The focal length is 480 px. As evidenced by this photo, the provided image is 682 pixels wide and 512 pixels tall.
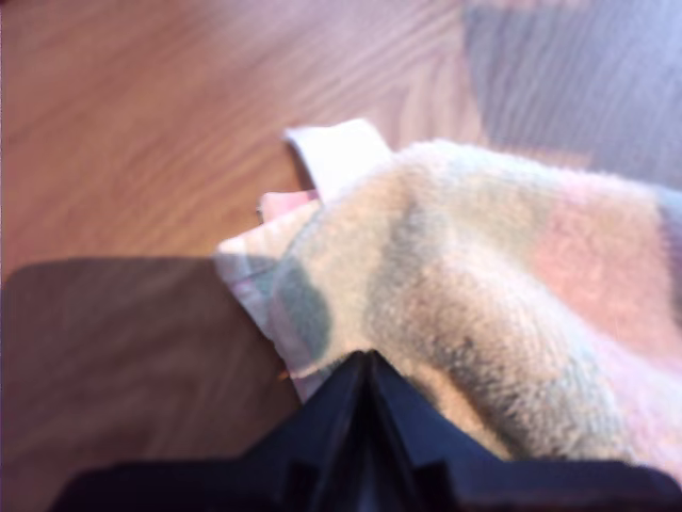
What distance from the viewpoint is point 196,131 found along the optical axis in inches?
6.52

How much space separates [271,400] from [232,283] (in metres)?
0.04

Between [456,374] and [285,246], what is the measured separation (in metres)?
0.06

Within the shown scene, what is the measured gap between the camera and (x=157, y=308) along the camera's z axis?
14.0 cm

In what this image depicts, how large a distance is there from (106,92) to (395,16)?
0.12 metres

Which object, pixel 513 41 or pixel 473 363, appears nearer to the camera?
pixel 473 363

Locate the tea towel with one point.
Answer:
[480,277]

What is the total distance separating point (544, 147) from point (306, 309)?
114 mm

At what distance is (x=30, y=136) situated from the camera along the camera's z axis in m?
0.16

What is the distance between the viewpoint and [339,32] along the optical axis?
194mm

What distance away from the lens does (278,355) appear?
0.14m

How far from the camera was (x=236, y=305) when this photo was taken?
144 mm

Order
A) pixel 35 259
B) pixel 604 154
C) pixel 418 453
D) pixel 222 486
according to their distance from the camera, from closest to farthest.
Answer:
pixel 222 486
pixel 418 453
pixel 35 259
pixel 604 154

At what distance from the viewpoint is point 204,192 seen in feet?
0.52

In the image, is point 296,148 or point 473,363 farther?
point 296,148

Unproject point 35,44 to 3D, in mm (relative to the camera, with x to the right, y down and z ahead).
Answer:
(-110, -77, 170)

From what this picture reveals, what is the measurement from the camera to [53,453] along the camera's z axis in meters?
0.12

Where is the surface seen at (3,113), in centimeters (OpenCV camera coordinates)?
(-11.2, -4.8, 15.7)
